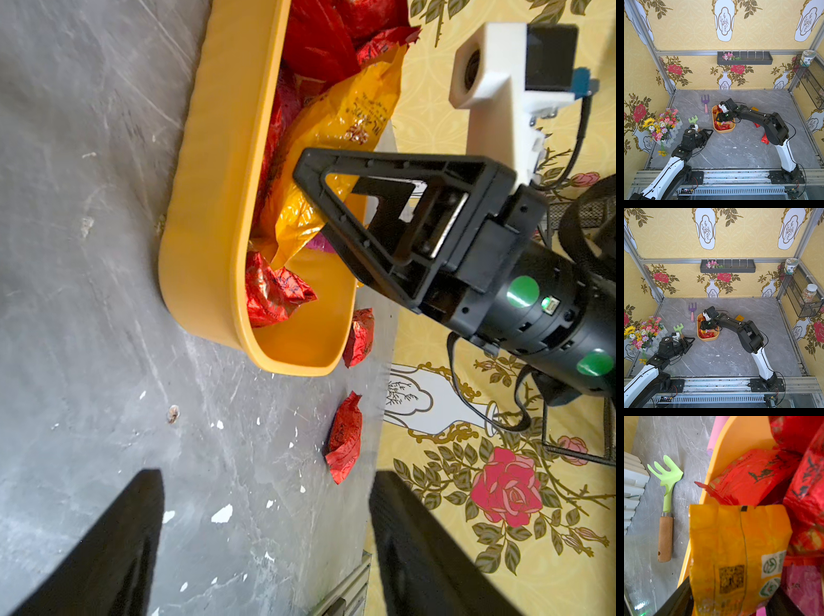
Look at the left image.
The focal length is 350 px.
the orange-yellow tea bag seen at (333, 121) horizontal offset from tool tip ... 4 centimetres right
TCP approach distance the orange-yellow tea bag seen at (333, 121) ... 13 centimetres
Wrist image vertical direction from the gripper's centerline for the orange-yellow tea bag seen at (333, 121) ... up
